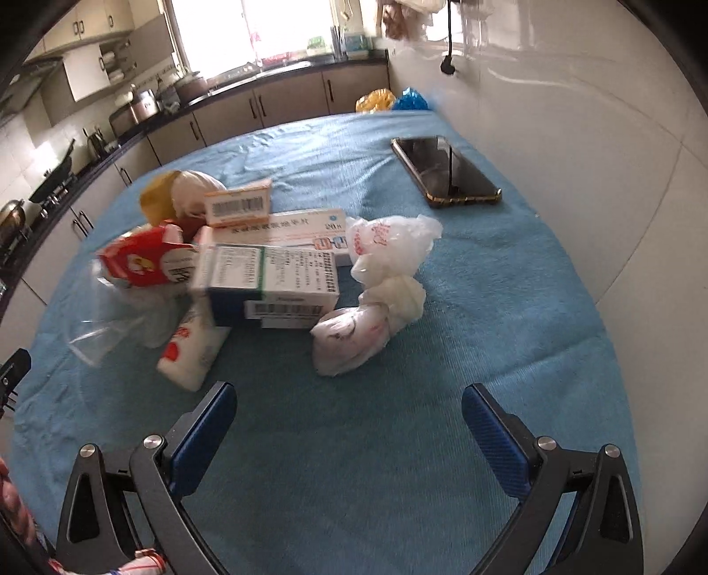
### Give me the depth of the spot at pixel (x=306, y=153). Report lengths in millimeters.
323mm

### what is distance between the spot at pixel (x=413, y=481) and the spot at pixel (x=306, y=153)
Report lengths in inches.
14.6in

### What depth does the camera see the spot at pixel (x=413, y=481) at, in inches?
4.1in

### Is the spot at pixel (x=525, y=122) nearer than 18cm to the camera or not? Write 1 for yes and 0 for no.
0

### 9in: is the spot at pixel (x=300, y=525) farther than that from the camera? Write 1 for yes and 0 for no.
0

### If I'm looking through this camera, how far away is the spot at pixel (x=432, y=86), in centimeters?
59.9cm

